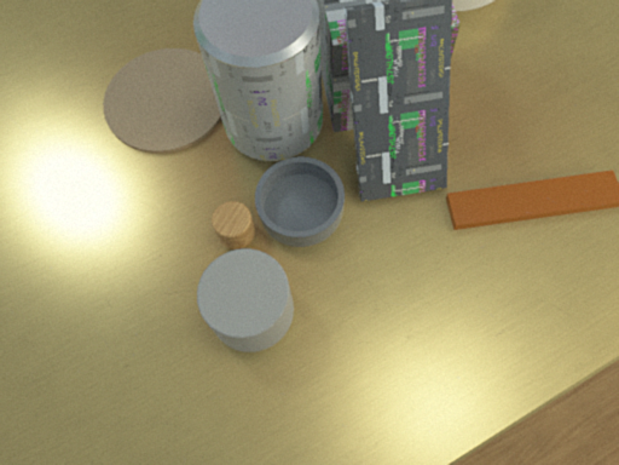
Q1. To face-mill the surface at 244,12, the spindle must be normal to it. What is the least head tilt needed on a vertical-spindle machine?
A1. 0 deg.

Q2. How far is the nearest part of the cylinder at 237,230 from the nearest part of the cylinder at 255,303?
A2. 0.7 inches.

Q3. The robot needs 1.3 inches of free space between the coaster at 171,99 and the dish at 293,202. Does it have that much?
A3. Yes.

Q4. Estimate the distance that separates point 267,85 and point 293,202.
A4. 3.7 inches.

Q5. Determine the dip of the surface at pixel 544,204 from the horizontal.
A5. 0 deg.

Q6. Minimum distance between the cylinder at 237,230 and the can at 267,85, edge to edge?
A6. 1.7 inches.

